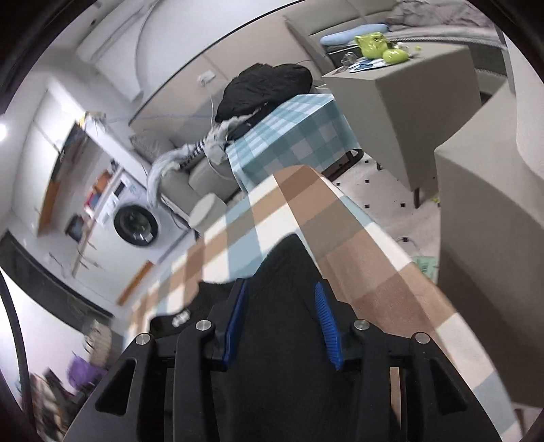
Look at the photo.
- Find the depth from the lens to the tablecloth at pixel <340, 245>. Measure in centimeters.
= 23.6
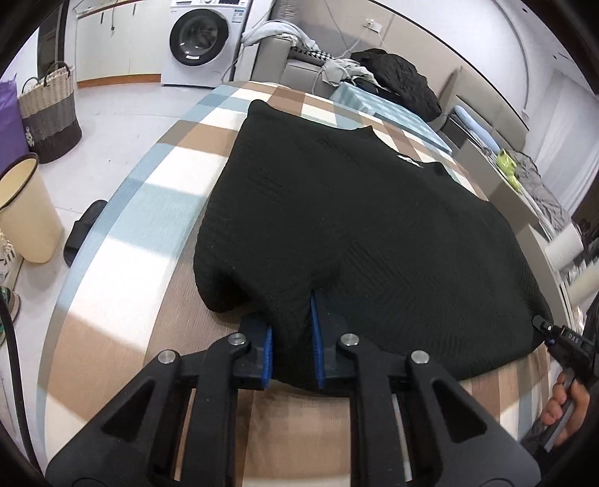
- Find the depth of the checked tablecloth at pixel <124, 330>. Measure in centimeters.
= 10.6
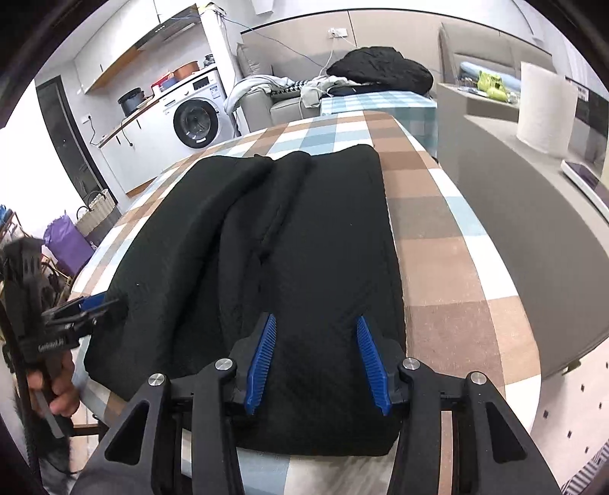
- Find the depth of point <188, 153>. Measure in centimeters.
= 202.4
